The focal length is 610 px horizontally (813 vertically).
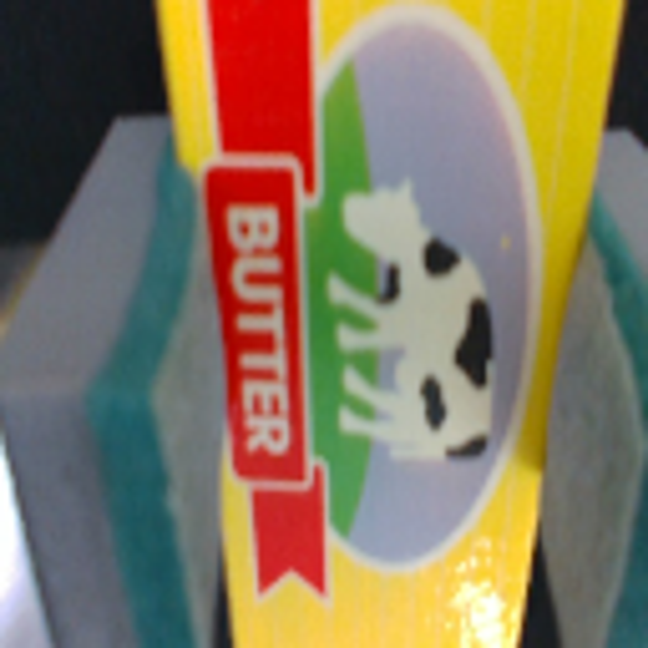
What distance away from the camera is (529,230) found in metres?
0.067

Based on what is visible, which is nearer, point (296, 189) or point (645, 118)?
point (296, 189)

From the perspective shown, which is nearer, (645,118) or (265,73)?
(265,73)

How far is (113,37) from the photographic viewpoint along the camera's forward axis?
0.090 meters

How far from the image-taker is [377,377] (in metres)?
0.075

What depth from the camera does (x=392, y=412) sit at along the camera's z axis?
77 millimetres

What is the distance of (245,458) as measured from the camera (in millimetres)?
80

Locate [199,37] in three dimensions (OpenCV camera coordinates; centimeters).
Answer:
(-1.2, -2.1, 6.0)

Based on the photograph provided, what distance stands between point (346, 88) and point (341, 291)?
1.7cm

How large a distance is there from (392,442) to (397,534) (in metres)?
0.012

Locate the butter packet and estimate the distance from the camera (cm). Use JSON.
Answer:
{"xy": [382, 306], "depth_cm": 7.1}

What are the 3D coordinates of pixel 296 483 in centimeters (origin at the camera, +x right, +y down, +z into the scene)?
(-0.4, 1.5, 8.1)

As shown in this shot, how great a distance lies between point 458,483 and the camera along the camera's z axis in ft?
0.266

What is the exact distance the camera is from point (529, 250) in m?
0.068

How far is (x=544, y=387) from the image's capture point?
0.075m

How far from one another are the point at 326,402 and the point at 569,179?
3.3 centimetres
